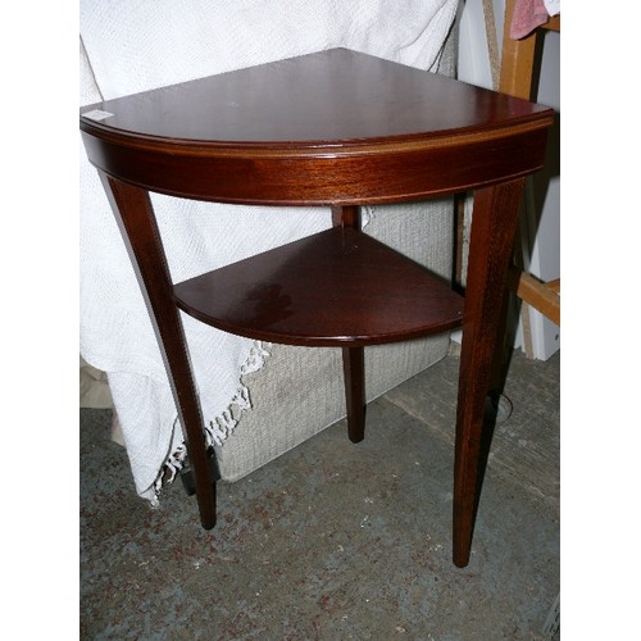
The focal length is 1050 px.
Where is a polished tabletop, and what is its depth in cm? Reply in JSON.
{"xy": [312, 107], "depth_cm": 132.8}
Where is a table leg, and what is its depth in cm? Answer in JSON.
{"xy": [480, 344], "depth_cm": 140.9}
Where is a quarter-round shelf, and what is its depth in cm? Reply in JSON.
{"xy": [323, 294], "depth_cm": 152.9}
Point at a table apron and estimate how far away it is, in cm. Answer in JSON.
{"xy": [321, 171], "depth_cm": 119.2}
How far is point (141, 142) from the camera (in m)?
1.250
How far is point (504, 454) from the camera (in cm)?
189.4
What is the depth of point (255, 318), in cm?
146.3
